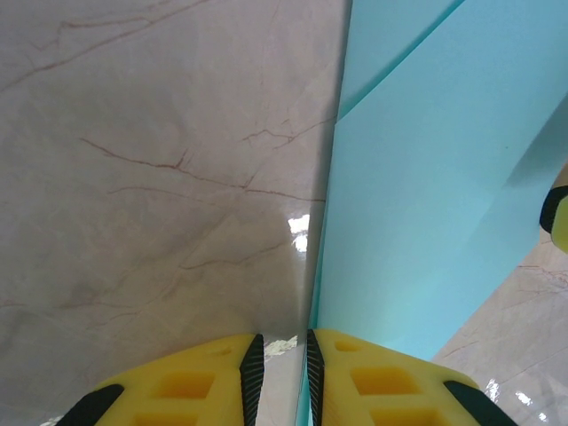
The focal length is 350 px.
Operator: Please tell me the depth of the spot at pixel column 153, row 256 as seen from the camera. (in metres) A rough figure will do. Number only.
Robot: 0.07
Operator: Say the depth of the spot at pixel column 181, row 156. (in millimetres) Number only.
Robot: 66
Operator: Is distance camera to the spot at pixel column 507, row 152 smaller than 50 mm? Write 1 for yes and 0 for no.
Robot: 0
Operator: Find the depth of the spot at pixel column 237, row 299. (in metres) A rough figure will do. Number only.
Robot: 0.08
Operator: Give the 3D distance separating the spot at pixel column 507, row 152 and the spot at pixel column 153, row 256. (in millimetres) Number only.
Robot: 105
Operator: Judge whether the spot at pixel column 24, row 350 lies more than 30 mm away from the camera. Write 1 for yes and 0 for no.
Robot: 1
